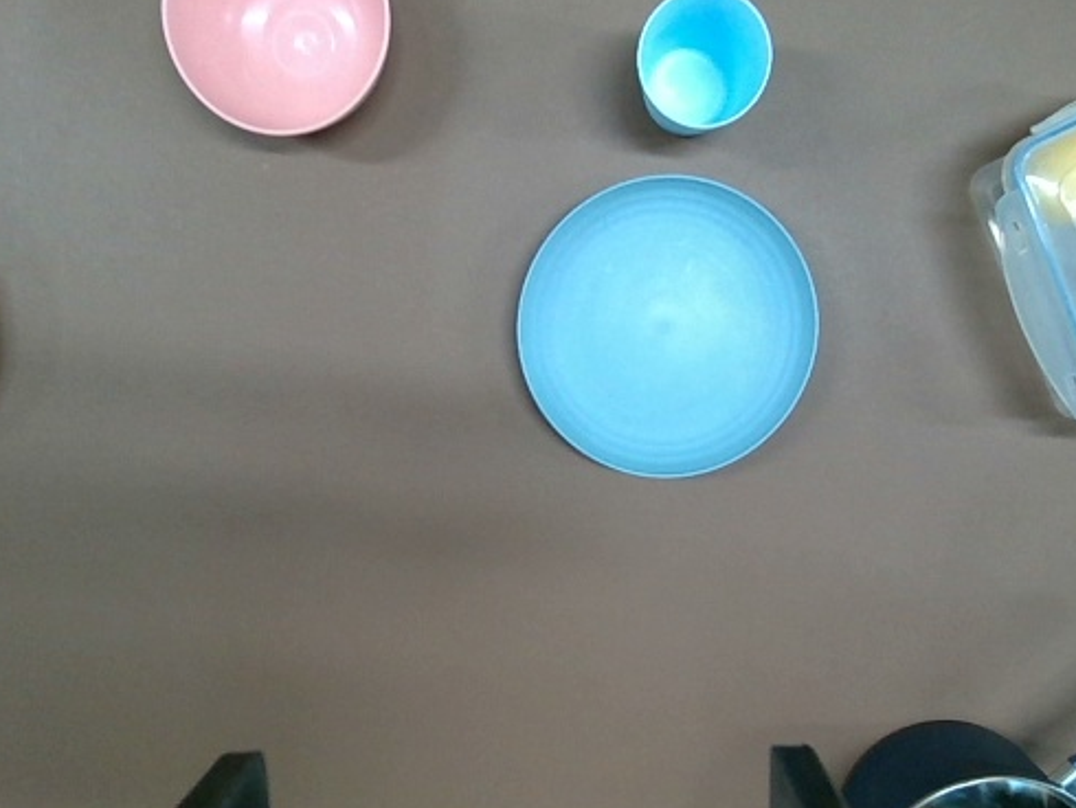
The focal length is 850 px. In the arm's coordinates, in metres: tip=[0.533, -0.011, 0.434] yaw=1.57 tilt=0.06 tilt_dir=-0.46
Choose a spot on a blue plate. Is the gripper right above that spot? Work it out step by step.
Blue plate: pixel (668, 326)
Going straight down, the gripper lands at: (572, 432)
Offset right in the image ≈ 0.067 m
Offset up in the image ≈ 0.071 m
Image right, in the arm's axes = (cos(yaw), sin(yaw)) = (cos(1.57), sin(1.57)) = (0.001, 1.000)
Image up, in the arm's axes = (-sin(yaw), cos(yaw)) = (-1.000, 0.001)
Move = offset right × image right + offset up × image up = 0.067 × (0.001, 1.000) + 0.071 × (-1.000, 0.001) = (-0.071, 0.067) m
Goal = tip + move = (0.533, -0.011) + (-0.071, 0.067) = (0.462, 0.056) m
Distance to move = √((-0.071)² + 0.067²) = 0.098 m
Lined up (within 0.02 m)? 0.098 ≥ 0.02, so no
